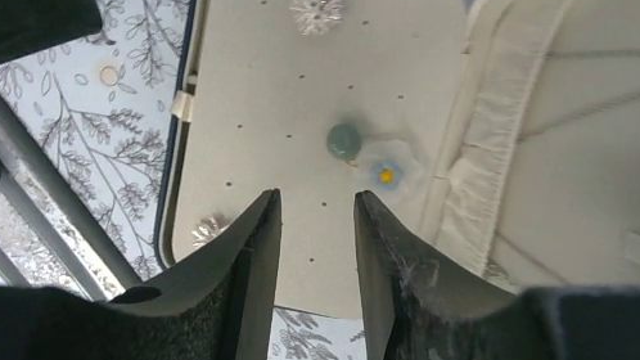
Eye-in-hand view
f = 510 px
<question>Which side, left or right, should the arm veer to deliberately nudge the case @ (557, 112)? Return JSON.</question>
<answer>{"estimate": "right"}</answer>
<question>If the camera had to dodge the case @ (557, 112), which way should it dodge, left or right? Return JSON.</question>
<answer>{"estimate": "left"}</answer>
